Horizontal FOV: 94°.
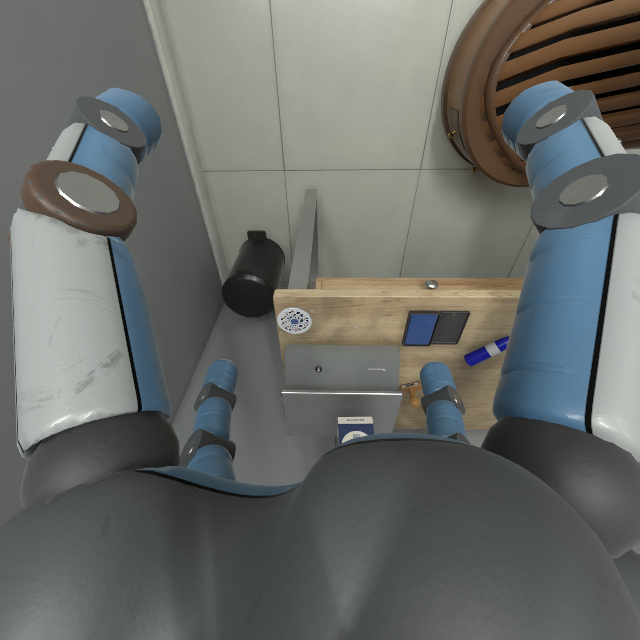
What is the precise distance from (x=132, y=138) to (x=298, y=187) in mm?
1400

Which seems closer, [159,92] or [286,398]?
[286,398]

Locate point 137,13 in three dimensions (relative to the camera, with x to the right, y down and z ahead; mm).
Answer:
(-552, -927, 903)

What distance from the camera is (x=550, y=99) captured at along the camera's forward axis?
96 millimetres

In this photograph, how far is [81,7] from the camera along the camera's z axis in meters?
0.700

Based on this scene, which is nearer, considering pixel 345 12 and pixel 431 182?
pixel 345 12

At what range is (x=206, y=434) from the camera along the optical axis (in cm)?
16.0

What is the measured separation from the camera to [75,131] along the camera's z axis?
84 millimetres

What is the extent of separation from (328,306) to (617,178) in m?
0.654

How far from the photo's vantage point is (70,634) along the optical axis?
0.102 feet

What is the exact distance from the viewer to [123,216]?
2.97 inches

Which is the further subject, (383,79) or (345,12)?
(383,79)

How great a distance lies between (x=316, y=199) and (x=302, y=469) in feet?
3.702

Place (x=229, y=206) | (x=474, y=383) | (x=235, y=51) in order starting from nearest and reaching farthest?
(x=474, y=383)
(x=235, y=51)
(x=229, y=206)

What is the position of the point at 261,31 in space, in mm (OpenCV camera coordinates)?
(-204, -1005, 1040)

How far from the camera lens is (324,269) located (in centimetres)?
167.0

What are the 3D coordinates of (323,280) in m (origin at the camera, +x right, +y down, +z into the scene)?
(0.010, -0.112, 0.850)

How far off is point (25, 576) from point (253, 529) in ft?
0.083

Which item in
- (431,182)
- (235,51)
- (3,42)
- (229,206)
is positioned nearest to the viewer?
(3,42)

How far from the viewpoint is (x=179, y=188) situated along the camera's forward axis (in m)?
1.162

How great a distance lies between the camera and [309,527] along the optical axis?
3.0 centimetres

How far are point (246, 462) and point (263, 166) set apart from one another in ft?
3.956

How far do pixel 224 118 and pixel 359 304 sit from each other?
1.045 m
